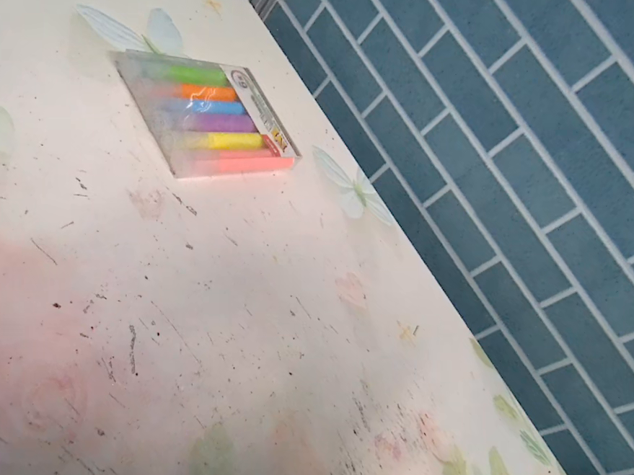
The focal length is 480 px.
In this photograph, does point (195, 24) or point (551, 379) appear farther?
point (551, 379)

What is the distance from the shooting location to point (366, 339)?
41.3 cm

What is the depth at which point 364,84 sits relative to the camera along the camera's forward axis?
64.4 cm

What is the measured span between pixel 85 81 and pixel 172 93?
0.211 feet

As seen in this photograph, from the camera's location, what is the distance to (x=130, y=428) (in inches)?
8.76

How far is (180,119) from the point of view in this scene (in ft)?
1.205

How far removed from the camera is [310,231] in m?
0.441

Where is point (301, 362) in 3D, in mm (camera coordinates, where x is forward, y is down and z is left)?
(341, 84, 13)

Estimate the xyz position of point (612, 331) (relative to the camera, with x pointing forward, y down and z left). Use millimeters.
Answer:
(560, 96, -291)

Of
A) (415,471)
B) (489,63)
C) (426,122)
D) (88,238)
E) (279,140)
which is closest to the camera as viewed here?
(88,238)

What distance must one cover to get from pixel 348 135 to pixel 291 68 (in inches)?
4.42

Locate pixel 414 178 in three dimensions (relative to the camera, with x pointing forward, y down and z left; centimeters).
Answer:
(63.2, -5.8, -10.6)

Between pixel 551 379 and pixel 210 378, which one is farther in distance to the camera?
pixel 551 379

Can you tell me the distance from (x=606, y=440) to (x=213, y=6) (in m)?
0.608

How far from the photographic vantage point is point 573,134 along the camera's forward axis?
1.811ft

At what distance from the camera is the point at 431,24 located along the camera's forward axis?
0.599 m

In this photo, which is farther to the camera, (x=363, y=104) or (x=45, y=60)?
(x=363, y=104)

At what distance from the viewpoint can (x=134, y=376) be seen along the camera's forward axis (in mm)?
240

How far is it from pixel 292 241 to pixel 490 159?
0.905 ft

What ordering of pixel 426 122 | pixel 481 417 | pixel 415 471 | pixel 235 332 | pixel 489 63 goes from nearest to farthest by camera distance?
1. pixel 235 332
2. pixel 415 471
3. pixel 481 417
4. pixel 489 63
5. pixel 426 122

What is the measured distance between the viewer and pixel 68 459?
192 mm

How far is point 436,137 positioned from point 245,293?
1.161 feet

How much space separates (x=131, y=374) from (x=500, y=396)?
414mm
